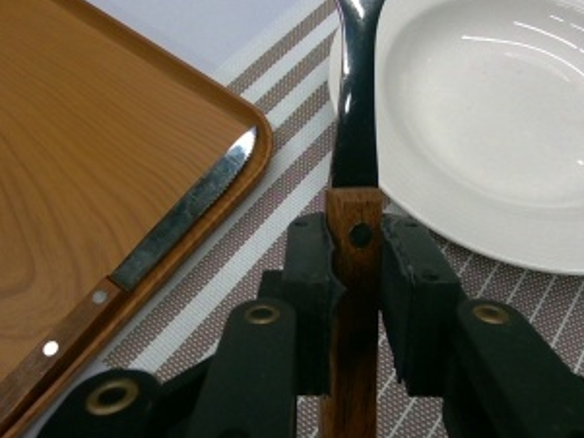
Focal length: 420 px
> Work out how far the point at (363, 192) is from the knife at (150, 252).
about 5.7 inches
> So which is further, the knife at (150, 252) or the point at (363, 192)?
the knife at (150, 252)
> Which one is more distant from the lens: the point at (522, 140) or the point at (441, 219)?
the point at (522, 140)
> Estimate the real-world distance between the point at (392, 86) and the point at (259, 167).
about 3.4 inches
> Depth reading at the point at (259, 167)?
about 8.5 inches
